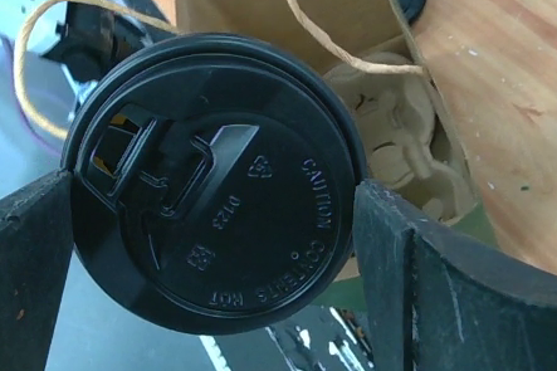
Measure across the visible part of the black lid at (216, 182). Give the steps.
True span ~ 8.0 cm
Endpoints: (197, 35), (237, 331)
Span in pixels = sqrt((237 - 197)**2 + (331 - 35)**2) = 299 px
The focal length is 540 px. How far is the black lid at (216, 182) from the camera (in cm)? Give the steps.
Depth = focal length * true span / span in pixels = 540 * 8.0 / 299 = 14.4 cm
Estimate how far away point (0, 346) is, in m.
0.099
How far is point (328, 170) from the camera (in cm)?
14.3
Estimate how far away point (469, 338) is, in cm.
7.1
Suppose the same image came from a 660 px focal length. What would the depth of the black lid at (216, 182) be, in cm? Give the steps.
Depth = focal length * true span / span in pixels = 660 * 8.0 / 299 = 17.7 cm
